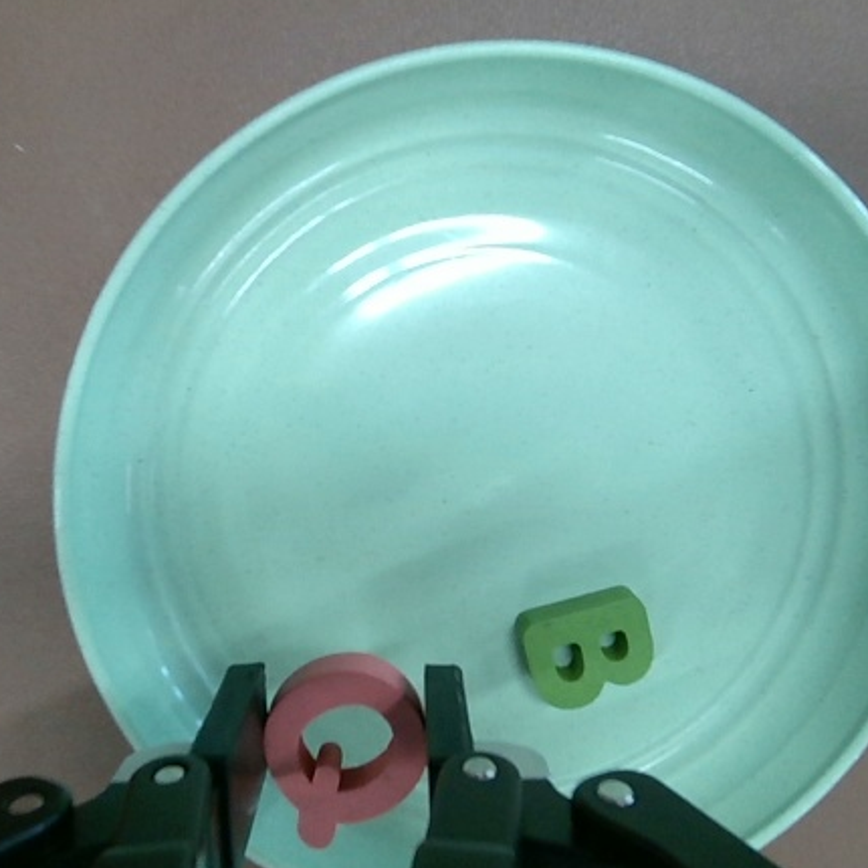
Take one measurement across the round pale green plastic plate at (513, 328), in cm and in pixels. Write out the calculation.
Actual span ~ 15.3 cm
Opposite edges: (471, 704), (574, 48)
Span in pixels = sqrt((574 - 471)**2 + (704 - 48)**2) = 664 px
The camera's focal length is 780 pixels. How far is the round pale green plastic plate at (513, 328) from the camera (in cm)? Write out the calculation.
Distance from the camera = focal length * actual span / span in pixels = 780 * 15.3 / 664 = 18.0 cm
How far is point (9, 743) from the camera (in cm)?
19.9
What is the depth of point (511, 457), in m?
0.191
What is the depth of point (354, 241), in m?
0.184
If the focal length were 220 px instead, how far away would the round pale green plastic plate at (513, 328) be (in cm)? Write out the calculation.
Distance from the camera = focal length * actual span / span in pixels = 220 * 15.3 / 664 = 5.1 cm
